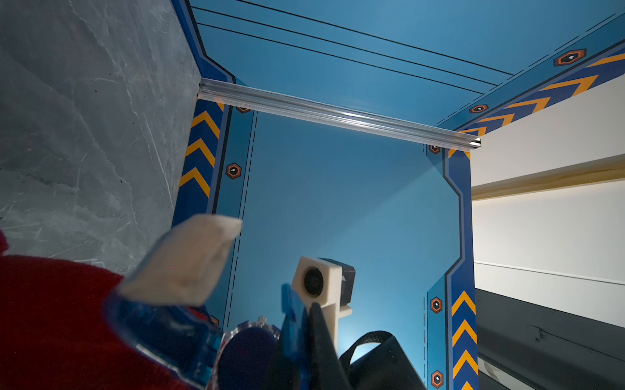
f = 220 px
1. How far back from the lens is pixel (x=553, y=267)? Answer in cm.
Close to 142 centimetres.
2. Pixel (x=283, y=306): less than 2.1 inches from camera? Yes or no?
no
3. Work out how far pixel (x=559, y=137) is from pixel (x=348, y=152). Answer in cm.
About 158 centimetres apart.
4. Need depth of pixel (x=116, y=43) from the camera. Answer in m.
0.28 metres.
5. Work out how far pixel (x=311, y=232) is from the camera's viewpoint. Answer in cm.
That's 66 centimetres.
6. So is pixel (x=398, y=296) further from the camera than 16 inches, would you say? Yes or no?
yes
